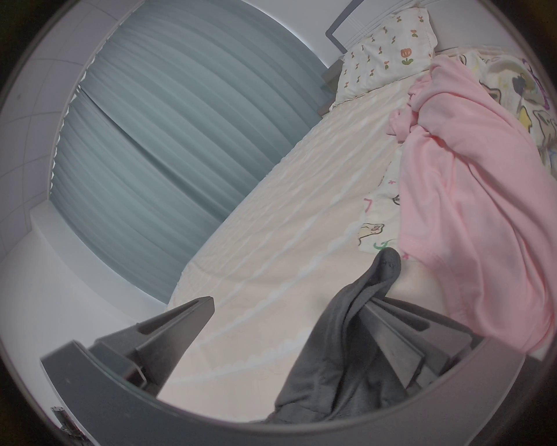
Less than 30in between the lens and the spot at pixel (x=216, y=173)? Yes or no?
No.
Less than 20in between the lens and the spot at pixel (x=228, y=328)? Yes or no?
Yes.
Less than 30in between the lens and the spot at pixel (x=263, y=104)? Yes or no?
No.
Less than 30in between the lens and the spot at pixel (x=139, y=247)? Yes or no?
No.
